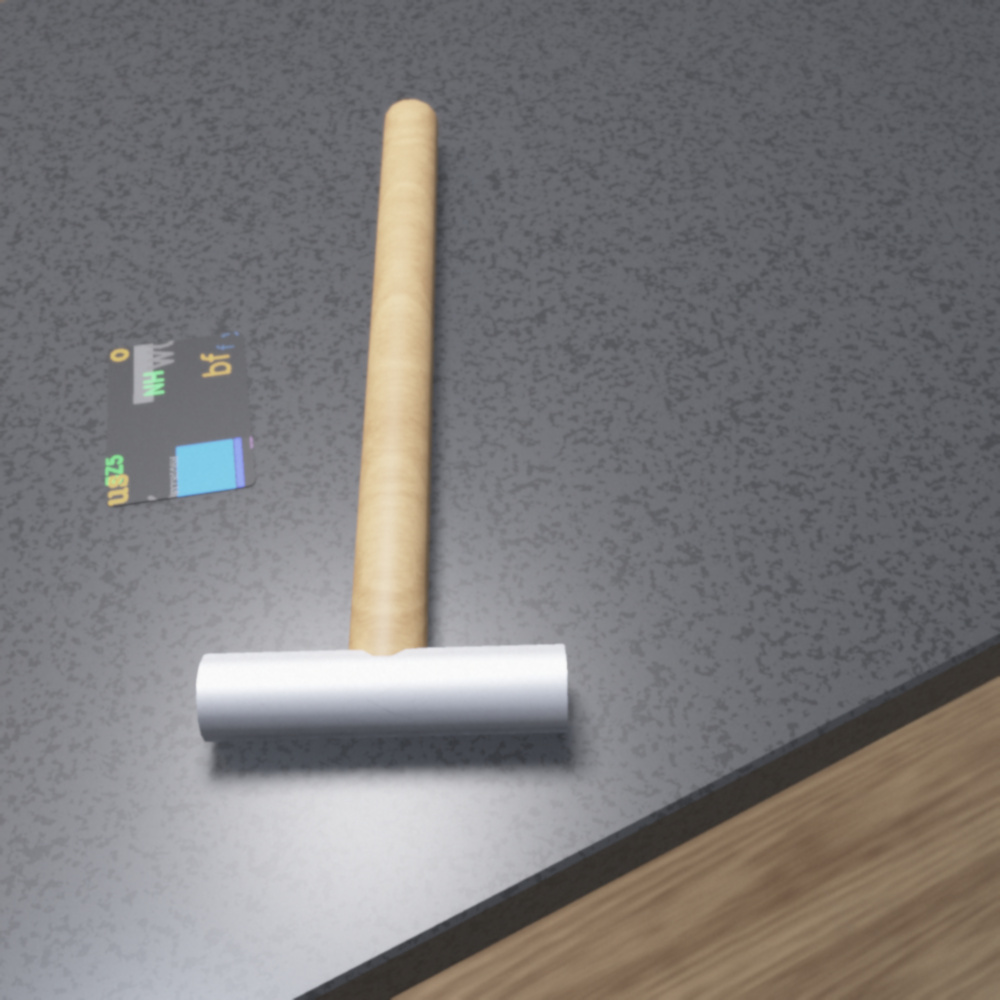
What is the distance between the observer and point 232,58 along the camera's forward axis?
0.682m

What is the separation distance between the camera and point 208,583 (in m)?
0.453

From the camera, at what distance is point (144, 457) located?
1.616 feet

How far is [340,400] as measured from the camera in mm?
512

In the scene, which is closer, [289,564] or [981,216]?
[289,564]

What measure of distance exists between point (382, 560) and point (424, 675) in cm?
4.8

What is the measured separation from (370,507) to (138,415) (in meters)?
0.120

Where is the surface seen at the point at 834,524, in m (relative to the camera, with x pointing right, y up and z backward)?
(0.117, -0.009, -0.465)

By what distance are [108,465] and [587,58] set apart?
0.339 m

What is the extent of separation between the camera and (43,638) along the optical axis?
0.439 meters

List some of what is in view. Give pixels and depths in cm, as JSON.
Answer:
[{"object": "card", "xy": [178, 420], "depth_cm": 50.5}]

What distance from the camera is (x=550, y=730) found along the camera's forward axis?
15.78 inches

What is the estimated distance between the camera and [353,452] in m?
0.493

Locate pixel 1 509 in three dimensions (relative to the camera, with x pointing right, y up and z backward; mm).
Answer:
(-180, -3, -478)

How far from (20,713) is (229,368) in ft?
0.541

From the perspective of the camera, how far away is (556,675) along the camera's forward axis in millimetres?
395

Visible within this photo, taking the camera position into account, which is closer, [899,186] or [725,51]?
[899,186]

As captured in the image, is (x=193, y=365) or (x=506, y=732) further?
(x=193, y=365)
